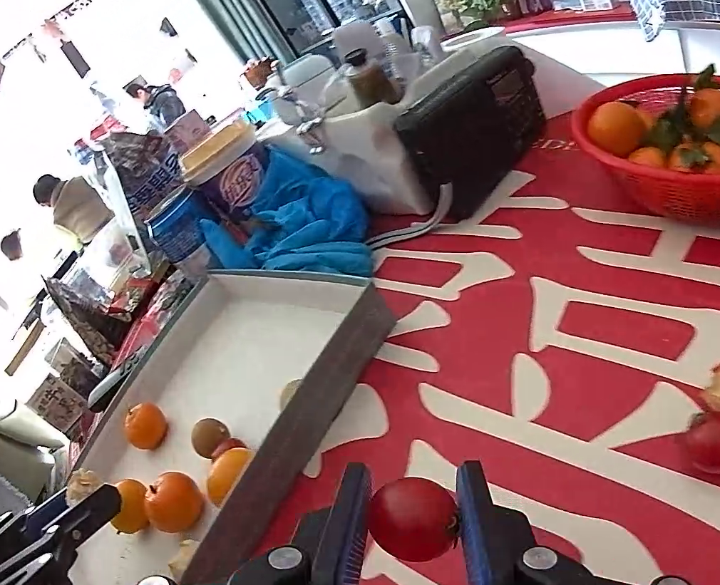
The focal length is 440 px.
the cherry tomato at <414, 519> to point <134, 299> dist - 55.6 centimeters
